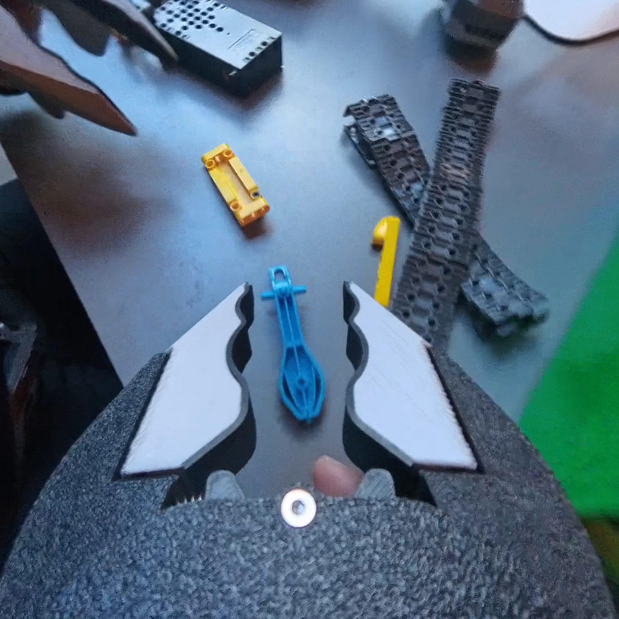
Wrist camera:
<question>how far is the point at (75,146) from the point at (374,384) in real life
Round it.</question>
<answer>approx. 12 inches</answer>
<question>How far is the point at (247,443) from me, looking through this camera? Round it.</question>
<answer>approx. 3 inches</answer>
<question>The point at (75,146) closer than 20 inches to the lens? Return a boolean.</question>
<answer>true</answer>
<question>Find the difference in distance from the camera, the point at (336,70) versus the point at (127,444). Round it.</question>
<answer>approx. 8 inches</answer>
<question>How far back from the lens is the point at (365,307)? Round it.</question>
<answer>approx. 5 inches</answer>
